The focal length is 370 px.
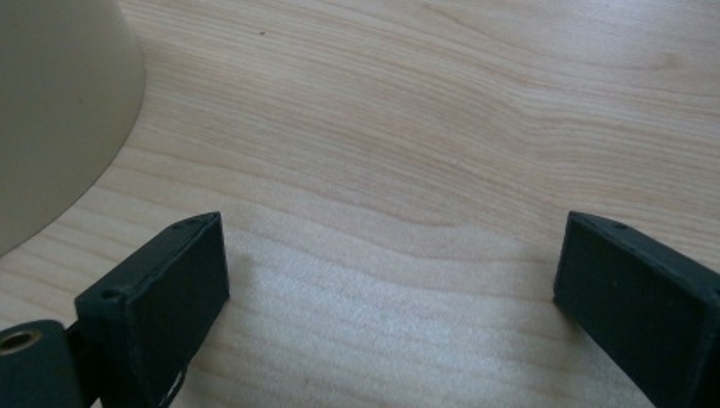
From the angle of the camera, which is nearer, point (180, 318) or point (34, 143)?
point (180, 318)

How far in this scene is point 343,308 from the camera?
0.097m

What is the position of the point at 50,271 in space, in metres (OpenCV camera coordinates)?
(-0.085, 0.019, 0.101)

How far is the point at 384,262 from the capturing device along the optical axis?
103 millimetres

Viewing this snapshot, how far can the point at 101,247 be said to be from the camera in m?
0.104

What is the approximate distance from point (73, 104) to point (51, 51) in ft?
0.046

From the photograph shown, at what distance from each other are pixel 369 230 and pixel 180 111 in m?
0.078

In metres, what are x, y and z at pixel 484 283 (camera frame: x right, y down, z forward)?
(0.034, 0.021, 0.100)

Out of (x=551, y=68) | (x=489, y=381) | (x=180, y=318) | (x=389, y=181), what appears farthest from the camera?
(x=551, y=68)

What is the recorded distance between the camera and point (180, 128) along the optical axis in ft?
0.406

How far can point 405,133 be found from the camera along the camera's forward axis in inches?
4.84

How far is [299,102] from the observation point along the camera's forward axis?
0.129 m

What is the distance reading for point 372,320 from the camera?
95 mm

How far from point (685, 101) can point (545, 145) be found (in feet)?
0.189

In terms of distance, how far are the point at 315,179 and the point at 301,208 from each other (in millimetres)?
11

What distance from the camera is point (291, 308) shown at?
0.097 meters

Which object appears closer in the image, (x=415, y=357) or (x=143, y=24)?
(x=415, y=357)
